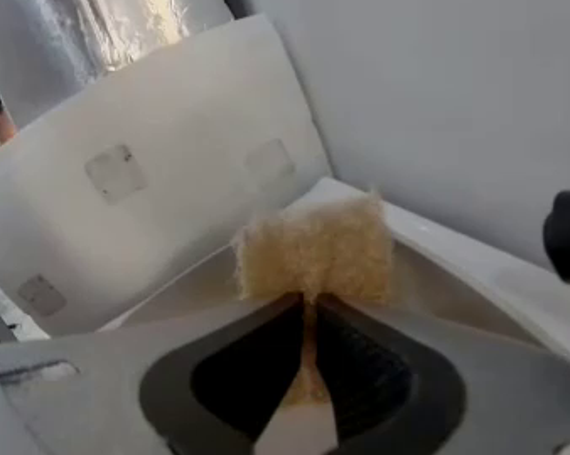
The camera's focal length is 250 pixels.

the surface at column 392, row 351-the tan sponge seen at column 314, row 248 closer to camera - The surface at column 392, row 351
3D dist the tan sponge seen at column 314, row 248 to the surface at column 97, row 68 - 37.7 cm
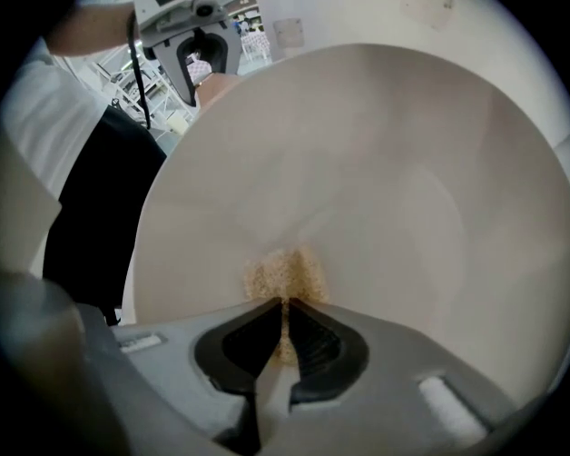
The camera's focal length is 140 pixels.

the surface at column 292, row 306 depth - 9.5 cm
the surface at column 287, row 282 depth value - 11.9 cm
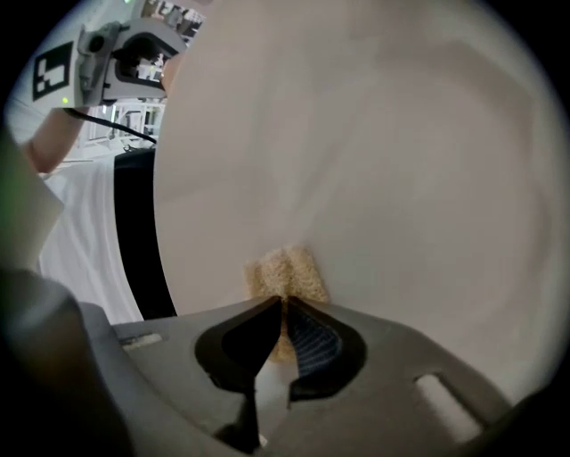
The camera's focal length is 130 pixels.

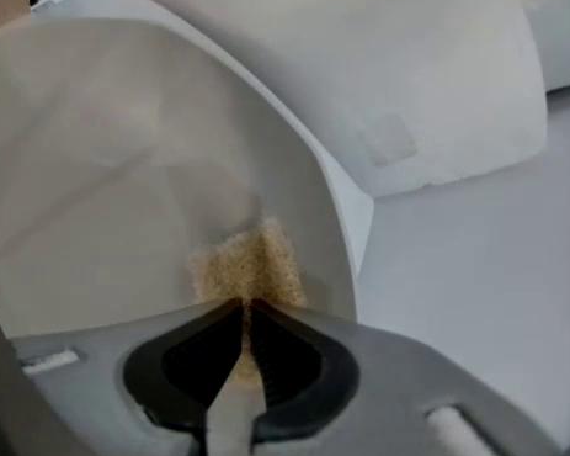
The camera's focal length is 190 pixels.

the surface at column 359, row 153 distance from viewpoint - 22.7 cm
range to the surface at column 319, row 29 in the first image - 21.3 cm
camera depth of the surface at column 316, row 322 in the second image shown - 6.7 cm
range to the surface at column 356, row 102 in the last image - 17.3 cm
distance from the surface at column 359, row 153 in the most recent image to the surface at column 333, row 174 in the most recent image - 6.5 cm
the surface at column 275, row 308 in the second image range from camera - 9.2 cm
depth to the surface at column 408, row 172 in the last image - 22.0 cm
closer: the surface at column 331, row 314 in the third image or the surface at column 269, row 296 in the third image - The surface at column 331, row 314 in the third image
